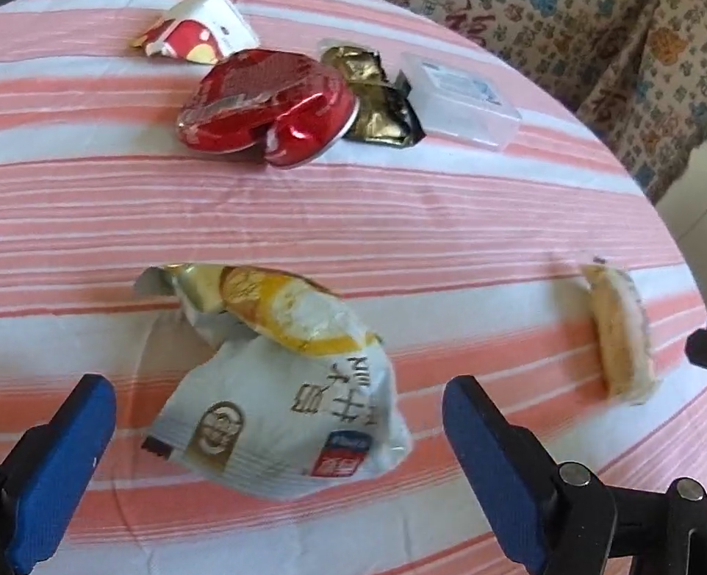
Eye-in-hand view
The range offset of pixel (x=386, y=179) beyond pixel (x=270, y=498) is 13.3 centimeters.
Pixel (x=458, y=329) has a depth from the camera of 20.1 centimeters.
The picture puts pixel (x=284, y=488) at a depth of 11.0 centimeters.
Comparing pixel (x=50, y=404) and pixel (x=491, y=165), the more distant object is pixel (x=491, y=165).
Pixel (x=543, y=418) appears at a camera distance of 19.1 centimeters.
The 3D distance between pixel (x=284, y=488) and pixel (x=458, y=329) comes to 11.7 centimeters.
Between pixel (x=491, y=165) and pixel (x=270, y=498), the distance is 26.2 centimeters.
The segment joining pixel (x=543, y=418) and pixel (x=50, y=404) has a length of 19.9 centimeters.
